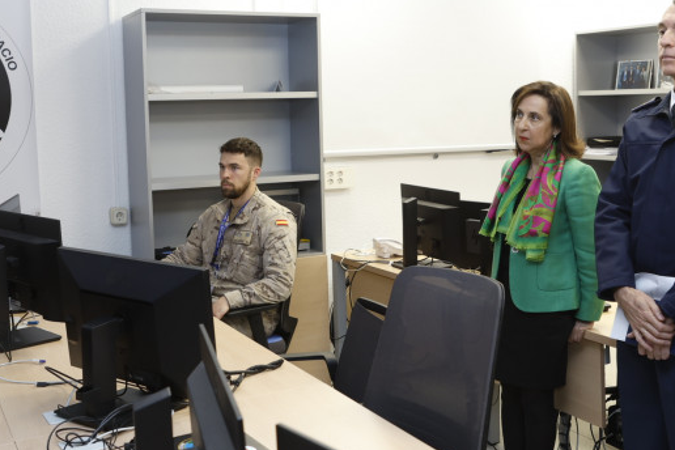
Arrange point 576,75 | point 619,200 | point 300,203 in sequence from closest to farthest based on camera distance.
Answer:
point 619,200, point 300,203, point 576,75

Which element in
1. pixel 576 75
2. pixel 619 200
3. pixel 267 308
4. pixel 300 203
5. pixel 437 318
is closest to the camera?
pixel 437 318

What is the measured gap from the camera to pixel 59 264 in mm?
2344

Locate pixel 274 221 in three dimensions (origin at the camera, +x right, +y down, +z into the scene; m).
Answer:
(-0.26, -0.02, 3.51)

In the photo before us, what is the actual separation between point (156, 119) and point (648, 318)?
2.99 m

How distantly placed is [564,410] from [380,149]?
2537mm

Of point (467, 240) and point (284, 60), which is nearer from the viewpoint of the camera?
point (467, 240)

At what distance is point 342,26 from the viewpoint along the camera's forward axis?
499cm

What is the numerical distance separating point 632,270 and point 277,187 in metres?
2.71

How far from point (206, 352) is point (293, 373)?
1.34 metres

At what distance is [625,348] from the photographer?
8.24ft

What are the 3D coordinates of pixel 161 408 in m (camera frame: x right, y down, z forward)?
(-0.28, 0.29, 1.35)

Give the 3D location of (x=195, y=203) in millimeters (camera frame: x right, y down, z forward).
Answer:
(-781, -123, 4694)

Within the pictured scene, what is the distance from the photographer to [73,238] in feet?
14.7

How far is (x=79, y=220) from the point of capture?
450 cm

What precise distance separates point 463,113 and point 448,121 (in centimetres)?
13

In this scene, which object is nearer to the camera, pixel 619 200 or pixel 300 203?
pixel 619 200

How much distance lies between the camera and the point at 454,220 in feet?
11.4

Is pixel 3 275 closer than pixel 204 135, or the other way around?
pixel 3 275

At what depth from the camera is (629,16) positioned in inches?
220

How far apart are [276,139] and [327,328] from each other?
3.69 feet

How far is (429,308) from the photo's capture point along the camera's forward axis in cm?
217

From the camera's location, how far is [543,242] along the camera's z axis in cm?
272
